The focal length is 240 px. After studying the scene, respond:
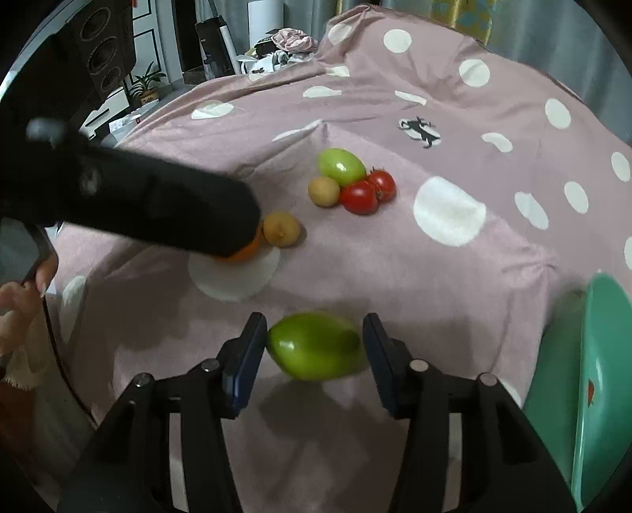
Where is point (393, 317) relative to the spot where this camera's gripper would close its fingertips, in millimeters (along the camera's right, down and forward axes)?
(50, 3, 24)

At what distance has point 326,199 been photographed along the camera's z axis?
0.647 feet

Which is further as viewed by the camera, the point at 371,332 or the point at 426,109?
the point at 426,109

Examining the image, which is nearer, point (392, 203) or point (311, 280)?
point (311, 280)

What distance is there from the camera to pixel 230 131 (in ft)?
0.914

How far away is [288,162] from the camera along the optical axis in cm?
21.5

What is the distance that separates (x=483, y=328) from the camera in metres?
0.139

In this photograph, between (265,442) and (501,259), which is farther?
(501,259)

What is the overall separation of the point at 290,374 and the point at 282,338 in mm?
20

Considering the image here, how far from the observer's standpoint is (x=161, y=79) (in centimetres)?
139.7

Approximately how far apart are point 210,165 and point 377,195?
18.2 centimetres

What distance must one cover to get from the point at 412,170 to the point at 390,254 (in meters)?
0.088

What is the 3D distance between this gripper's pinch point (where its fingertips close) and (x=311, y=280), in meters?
0.045

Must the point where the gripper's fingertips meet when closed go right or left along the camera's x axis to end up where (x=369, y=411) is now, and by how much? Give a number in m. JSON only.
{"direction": "right", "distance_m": 0.029}

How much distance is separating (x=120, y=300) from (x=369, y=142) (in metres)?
0.270

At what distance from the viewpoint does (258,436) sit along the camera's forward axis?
0.106 metres

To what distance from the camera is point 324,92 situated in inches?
13.93

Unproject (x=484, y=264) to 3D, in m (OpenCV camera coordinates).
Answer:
(0.147, 0.006, 0.177)

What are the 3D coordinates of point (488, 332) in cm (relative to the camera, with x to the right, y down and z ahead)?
(12.1, 5.3, 13.5)

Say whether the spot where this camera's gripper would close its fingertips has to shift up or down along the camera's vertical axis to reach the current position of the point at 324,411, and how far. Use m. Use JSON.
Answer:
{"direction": "down", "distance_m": 0.051}

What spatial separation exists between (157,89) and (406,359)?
96.60 inches

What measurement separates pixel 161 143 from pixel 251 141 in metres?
0.149

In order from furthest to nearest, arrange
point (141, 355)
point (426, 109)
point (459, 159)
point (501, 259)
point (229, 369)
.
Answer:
1. point (426, 109)
2. point (459, 159)
3. point (501, 259)
4. point (141, 355)
5. point (229, 369)

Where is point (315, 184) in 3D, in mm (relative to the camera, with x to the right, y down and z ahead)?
(-2, -63, 198)

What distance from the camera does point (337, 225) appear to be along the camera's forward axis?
0.198 meters

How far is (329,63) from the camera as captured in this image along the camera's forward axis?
44.7cm

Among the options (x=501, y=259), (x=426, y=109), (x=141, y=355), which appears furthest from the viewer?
(x=426, y=109)
